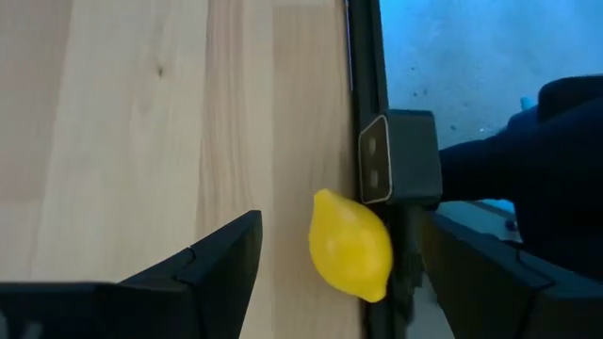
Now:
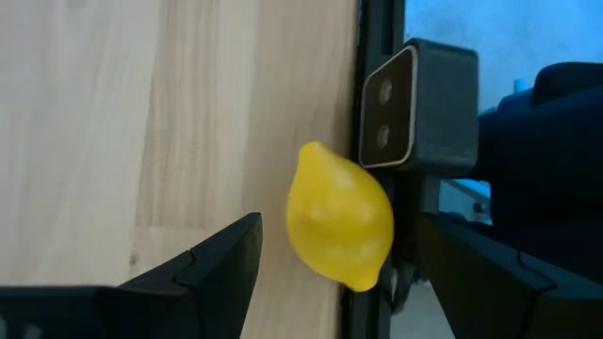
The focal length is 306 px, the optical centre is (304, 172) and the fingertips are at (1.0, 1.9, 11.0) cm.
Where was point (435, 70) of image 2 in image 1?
[402, 130]
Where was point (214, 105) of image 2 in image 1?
[246, 167]
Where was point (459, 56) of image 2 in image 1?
[419, 118]
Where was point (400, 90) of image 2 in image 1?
[380, 146]
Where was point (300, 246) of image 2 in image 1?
[321, 268]
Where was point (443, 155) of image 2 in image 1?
[415, 190]
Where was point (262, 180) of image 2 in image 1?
[288, 220]
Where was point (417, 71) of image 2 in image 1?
[389, 133]
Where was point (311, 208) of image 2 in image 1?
[326, 239]
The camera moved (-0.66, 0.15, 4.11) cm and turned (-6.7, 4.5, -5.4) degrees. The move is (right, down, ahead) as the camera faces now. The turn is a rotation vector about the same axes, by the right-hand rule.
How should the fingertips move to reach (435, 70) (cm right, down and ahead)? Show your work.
In image 1: (402, 130)
Lens distortion: small
Without the rotation = (402, 130) rotated by (6.7, -4.5, 5.4) degrees = (383, 103)
Disparity in x = 383 − 435 = -52 px
Pixels from centre = 383 − 304 = 79 px
Depth = (focal length × move right − pixels from centre × move ahead) / disparity = (306 × (-0.66) − 79 × 4.11) / (-52) = (-201.96 − 324.69) / (-52) = -526.65 / (-52) = 10.1 cm
Right of the camera = (x − centre x) × depth / focal length = (435 − 304) × 10.1 / 306 = 4.3 cm
Down from the camera = (y − centre y) × depth / focal length = (70 − 172) × 10.1 / 306 = -3.4 cm
Offset = (right, down, depth) − fingertips = (4.3, -3.4, 10.1) − (1.0, 1.9, 11.0) = (3.3, -5.3, -0.9) cm
If I closed now, would that point be between the fingertips? no
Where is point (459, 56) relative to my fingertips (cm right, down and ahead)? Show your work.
In image 1: (419, 118)
Lens distortion: small
Without the rotation = (419, 118) rotated by (6.7, -4.5, 5.4) degrees = (401, 92)
Disparity in x = 401 − 459 = -58 px
Pixels from centre = 401 − 304 = 97 px
Depth = (focal length × move right − pixels from centre × move ahead) / disparity = (306 × (-0.66) − 97 × 4.11) / (-58) = (-201.96 − 398.67) / (-58) = -600.63 / (-58) = 10.4 cm
Right of the camera = (x − centre x) × depth / focal length = (459 − 304) × 10.4 / 306 = 5.3 cm
Down from the camera = (y − centre y) × depth / focal length = (56 − 172) × 10.4 / 306 = -3.9 cm
Offset = (right, down, depth) − fingertips = (5.3, -3.9, 10.4) − (1.0, 1.9, 11.0) = (4.3, -5.8, -0.6) cm
If I closed now, would that point be between the fingertips? no
